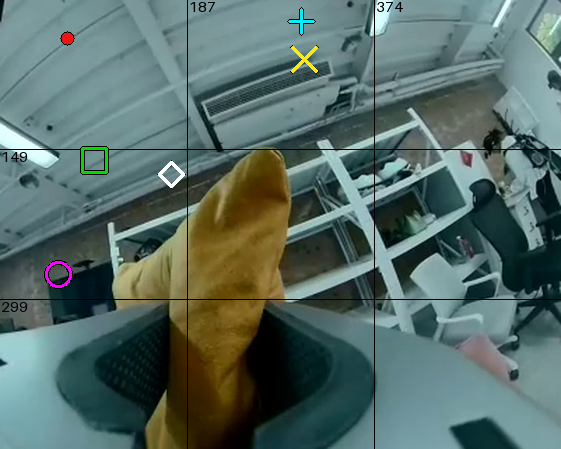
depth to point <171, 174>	7.1 feet
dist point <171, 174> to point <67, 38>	5.5 feet
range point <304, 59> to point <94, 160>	8.3 feet
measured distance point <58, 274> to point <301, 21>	13.7 feet
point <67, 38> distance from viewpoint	1.9 feet
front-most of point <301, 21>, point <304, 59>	point <301, 21>
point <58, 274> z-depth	6.3 feet
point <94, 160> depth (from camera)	5.5 feet
